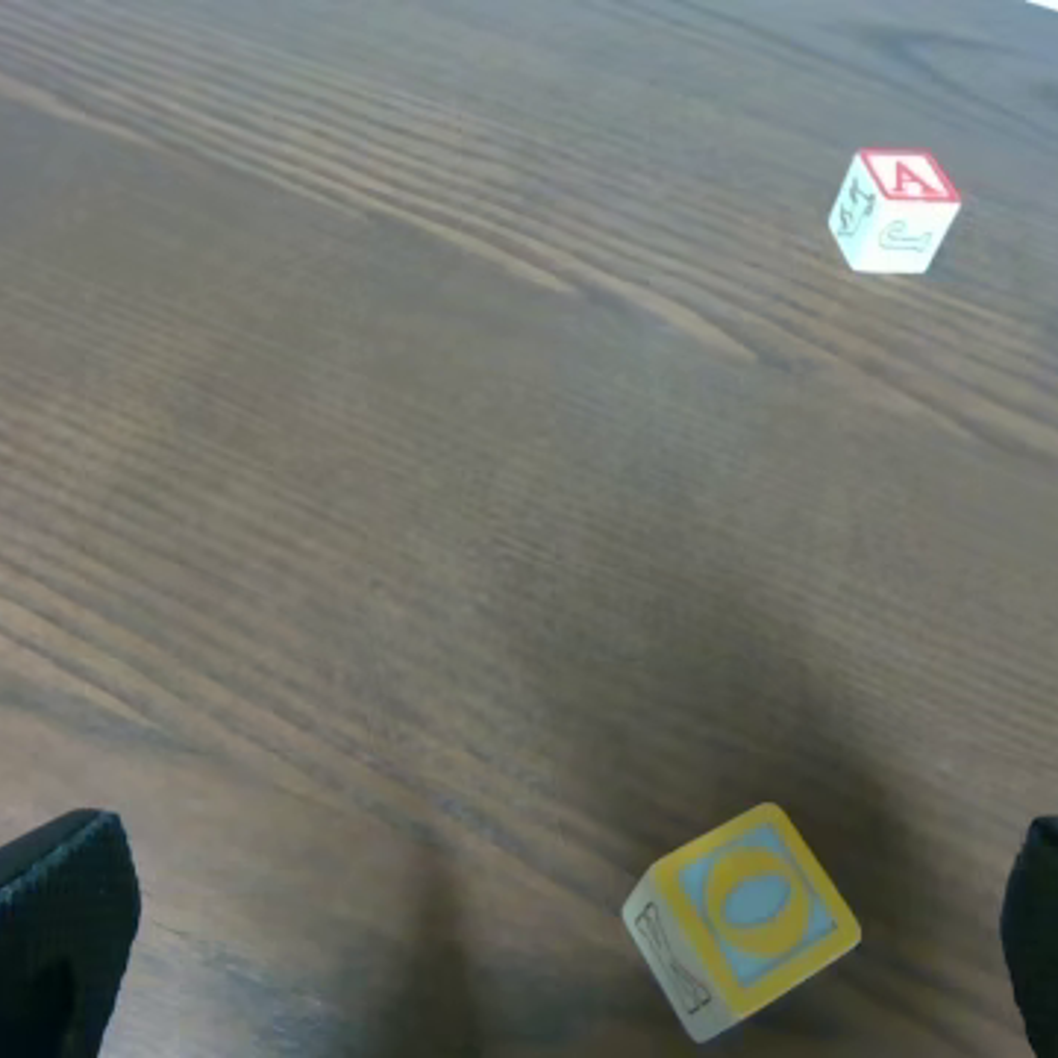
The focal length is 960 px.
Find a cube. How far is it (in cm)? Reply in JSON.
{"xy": [736, 912], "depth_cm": 17.0}
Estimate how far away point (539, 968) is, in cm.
19.0
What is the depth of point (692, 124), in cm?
38.2
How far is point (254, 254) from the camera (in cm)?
30.1
